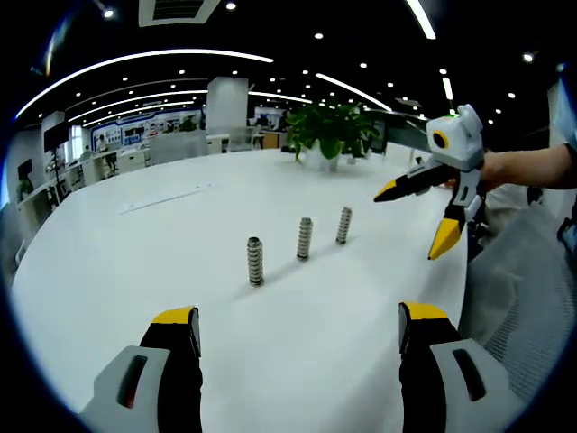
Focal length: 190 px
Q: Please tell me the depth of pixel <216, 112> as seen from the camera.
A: 4.33 m.
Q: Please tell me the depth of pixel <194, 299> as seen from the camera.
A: 0.17 m.
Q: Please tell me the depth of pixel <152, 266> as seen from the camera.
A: 0.20 m.
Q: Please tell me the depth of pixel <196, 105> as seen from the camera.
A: 4.89 m.
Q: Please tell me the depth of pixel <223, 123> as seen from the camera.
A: 4.56 m.
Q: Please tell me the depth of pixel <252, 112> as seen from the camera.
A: 5.35 m.
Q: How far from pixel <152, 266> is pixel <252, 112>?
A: 6.33 m.
